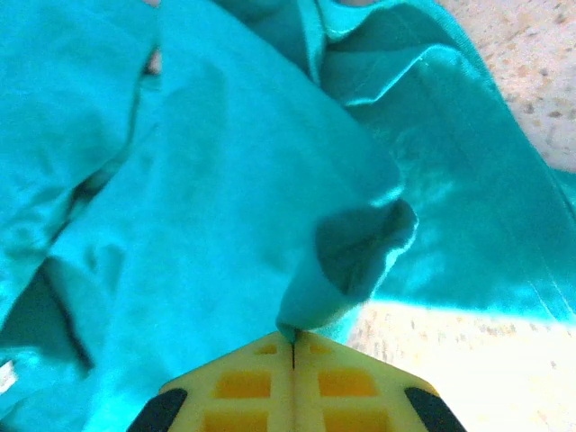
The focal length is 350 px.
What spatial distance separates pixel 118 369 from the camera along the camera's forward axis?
16.3cm

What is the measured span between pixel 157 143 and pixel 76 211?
81 mm

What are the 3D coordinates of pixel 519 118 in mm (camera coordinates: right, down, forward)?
(73, -32, 110)

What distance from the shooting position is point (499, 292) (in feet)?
0.375

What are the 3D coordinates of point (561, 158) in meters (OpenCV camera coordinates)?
(0.083, -0.019, 0.107)

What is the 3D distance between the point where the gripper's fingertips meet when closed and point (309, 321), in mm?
8

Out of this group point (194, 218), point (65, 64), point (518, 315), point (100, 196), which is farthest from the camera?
point (65, 64)

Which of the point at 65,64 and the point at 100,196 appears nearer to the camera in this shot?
the point at 100,196

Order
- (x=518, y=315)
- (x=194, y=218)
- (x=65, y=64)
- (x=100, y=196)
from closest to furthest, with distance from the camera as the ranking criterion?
(x=518, y=315)
(x=194, y=218)
(x=100, y=196)
(x=65, y=64)

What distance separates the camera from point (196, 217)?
0.141 metres

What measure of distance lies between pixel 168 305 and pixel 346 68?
0.118 m

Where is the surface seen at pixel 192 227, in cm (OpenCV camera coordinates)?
(-3.9, 0.3, 14.2)

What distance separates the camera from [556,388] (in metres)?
0.116

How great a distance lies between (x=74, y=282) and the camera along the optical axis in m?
0.221

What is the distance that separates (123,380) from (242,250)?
0.094 metres

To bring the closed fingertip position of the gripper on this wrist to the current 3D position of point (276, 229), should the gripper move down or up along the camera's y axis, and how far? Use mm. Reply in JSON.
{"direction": "up", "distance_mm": 31}

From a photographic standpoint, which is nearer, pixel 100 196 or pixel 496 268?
pixel 496 268

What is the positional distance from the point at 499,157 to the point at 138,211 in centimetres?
13.8

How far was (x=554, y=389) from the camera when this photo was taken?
117 mm

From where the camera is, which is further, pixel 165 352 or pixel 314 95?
pixel 165 352

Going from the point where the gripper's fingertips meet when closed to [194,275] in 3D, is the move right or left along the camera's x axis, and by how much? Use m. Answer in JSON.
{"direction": "left", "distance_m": 0.040}

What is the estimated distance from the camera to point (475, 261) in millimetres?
118

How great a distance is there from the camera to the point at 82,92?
0.193 m

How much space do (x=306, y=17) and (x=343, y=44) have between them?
18mm

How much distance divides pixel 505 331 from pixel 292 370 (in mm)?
90

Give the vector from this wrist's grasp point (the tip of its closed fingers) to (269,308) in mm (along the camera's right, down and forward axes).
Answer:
(-9, -2, 36)

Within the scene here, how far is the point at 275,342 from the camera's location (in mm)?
83
